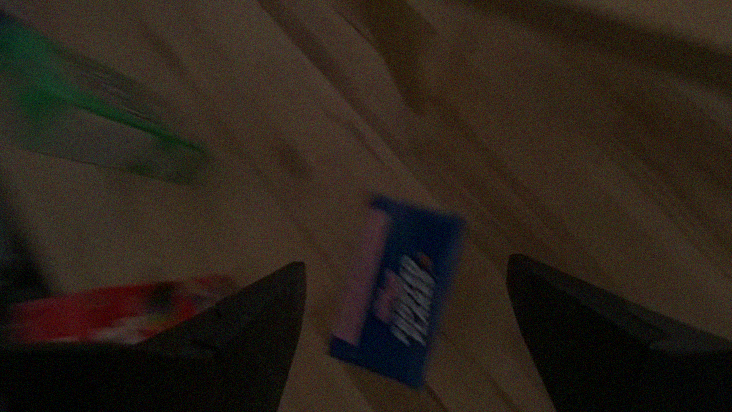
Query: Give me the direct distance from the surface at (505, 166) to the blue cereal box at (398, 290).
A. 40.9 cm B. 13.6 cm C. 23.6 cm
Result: B. 13.6 cm
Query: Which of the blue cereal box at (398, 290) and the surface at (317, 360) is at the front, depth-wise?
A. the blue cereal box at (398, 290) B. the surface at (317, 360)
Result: A. the blue cereal box at (398, 290)
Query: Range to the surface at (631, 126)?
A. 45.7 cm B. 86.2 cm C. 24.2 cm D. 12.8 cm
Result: C. 24.2 cm
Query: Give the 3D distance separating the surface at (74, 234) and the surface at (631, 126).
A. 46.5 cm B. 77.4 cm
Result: A. 46.5 cm
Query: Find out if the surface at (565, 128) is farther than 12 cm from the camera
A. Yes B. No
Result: A. Yes
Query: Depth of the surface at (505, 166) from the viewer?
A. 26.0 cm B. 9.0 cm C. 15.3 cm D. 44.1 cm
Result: A. 26.0 cm
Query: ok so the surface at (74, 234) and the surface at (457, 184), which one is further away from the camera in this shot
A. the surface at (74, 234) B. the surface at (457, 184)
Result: A. the surface at (74, 234)
